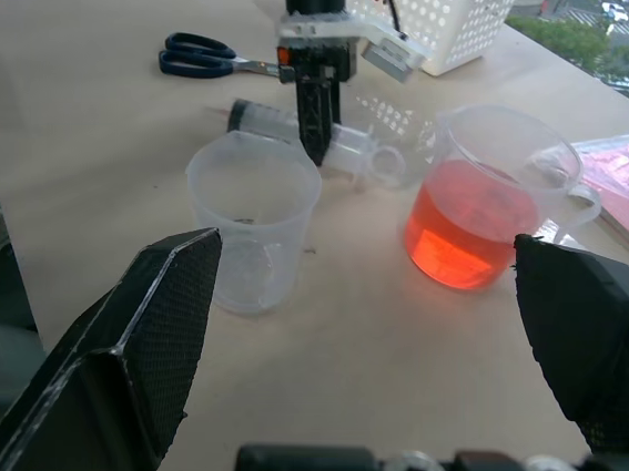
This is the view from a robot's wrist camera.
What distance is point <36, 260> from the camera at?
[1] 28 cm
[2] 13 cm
1

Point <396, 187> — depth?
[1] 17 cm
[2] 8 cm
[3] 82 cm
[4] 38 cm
4

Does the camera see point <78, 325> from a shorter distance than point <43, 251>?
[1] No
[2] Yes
2

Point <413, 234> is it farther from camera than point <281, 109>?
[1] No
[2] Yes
1

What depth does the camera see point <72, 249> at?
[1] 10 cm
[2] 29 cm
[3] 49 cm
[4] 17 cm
2

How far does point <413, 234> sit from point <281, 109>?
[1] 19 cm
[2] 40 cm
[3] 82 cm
1

